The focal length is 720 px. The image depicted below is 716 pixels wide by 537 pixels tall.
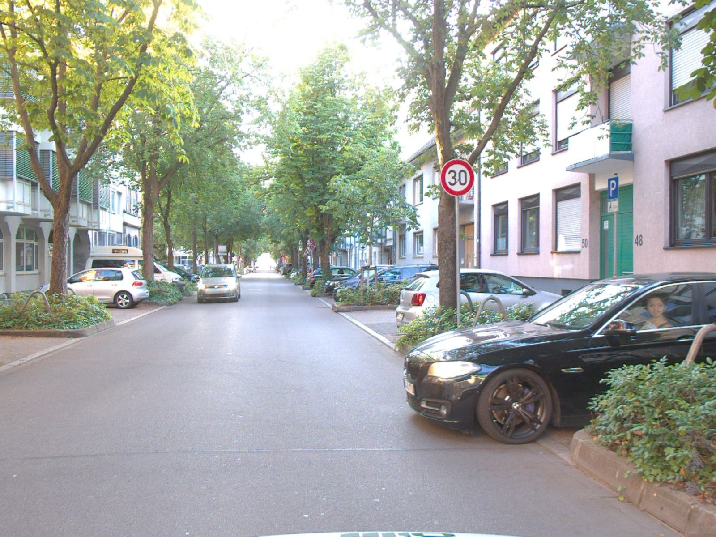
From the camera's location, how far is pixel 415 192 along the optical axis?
150 feet

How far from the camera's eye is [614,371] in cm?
587

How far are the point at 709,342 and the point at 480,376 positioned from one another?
219 centimetres

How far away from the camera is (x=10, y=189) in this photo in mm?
27701

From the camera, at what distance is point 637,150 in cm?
1788

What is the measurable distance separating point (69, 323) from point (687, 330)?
13932mm

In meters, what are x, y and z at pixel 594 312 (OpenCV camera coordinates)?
(2.44, 0.43, 7.44)

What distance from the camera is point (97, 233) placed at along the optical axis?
4650cm

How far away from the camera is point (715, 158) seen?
14843 millimetres

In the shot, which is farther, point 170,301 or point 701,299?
point 170,301

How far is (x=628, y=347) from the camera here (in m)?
6.51

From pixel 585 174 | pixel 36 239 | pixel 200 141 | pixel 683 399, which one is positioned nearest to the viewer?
pixel 683 399

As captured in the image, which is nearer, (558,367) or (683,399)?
(683,399)

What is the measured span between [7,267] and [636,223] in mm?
25244

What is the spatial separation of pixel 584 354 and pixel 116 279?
23871 mm

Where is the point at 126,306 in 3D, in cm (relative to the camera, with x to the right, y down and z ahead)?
(-878, 138, 2745)

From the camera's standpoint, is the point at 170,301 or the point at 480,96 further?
the point at 170,301

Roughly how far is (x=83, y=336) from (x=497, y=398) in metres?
12.4

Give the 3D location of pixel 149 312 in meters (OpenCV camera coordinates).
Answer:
(-7.53, 1.51, 26.13)

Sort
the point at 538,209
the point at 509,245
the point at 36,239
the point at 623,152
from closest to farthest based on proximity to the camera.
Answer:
1. the point at 623,152
2. the point at 538,209
3. the point at 509,245
4. the point at 36,239

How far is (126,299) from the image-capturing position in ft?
90.1

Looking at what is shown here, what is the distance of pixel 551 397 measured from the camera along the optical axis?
6.43 m

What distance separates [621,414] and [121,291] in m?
24.7
